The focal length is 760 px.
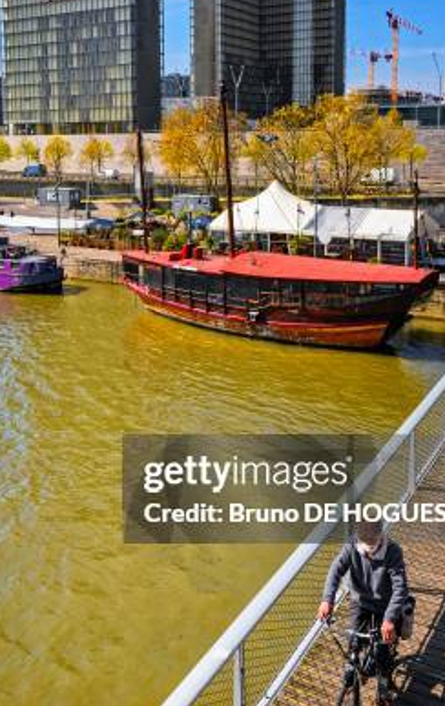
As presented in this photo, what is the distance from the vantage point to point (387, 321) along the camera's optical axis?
29.7 metres

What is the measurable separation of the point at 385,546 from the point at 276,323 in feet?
84.4

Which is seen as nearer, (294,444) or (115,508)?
(115,508)

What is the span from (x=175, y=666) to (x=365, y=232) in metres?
30.0

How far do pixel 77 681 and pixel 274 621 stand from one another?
10.0ft

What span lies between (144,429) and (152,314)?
16.7 metres

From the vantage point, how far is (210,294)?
3425 centimetres

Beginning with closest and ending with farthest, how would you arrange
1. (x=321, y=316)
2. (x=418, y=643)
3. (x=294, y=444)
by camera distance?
1. (x=418, y=643)
2. (x=294, y=444)
3. (x=321, y=316)

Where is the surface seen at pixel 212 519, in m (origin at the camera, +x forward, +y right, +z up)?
(16.81, -0.22, -3.57)

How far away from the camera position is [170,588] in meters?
14.0

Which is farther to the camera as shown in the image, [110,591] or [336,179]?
[336,179]

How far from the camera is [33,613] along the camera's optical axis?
13.3 meters

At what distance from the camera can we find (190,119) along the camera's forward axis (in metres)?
73.3

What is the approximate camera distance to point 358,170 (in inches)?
2288

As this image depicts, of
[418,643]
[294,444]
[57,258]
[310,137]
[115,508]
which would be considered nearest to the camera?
[418,643]

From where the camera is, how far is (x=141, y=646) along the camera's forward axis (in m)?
12.4

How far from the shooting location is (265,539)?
51.9 feet

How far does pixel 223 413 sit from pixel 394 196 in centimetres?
4018

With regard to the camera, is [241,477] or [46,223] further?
[46,223]

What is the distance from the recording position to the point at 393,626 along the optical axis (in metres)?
6.27

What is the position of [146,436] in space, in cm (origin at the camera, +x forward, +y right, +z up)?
(2143, -210, -231)

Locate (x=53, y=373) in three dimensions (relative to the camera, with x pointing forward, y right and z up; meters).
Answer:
(27.59, -6.06, -0.70)

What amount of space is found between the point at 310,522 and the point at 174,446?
17.4ft
